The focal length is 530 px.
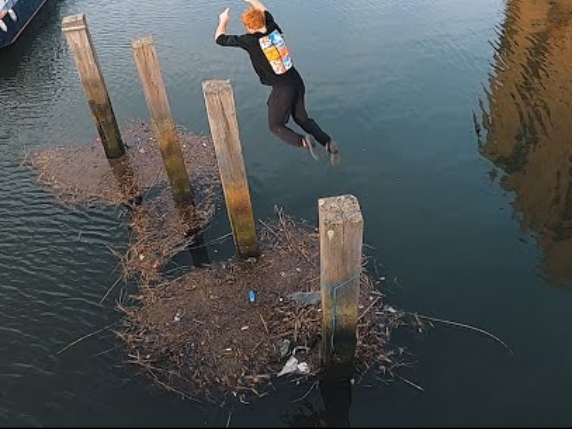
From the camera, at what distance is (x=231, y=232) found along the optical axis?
11122 mm

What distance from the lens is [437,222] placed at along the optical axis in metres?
11.4

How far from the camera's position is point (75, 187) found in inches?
489

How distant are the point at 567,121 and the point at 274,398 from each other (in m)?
11.2

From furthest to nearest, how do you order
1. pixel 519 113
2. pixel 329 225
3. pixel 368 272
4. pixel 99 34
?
pixel 99 34 > pixel 519 113 > pixel 368 272 > pixel 329 225

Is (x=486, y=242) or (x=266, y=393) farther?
(x=486, y=242)

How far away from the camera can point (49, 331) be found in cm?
946

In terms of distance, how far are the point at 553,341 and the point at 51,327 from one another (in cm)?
860

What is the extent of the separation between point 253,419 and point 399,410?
2.19 metres

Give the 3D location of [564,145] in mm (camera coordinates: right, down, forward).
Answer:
(7039, -1752, 13542)

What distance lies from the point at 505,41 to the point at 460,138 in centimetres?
715

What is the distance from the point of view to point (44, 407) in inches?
331

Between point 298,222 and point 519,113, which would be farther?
point 519,113

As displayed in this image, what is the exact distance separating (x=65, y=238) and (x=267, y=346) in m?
5.20

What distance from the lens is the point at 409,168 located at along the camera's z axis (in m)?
12.9

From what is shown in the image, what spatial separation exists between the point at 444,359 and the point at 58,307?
22.4ft

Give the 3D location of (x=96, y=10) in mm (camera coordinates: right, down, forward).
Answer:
(-8548, -9171, 23346)

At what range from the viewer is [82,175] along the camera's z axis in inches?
504

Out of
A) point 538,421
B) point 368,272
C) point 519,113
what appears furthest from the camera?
point 519,113

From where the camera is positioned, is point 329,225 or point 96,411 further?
point 96,411

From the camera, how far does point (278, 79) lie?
8.67m

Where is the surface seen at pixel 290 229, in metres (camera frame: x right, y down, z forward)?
(0.08, 0.30, 10.88)

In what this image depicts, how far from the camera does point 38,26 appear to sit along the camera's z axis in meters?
22.3
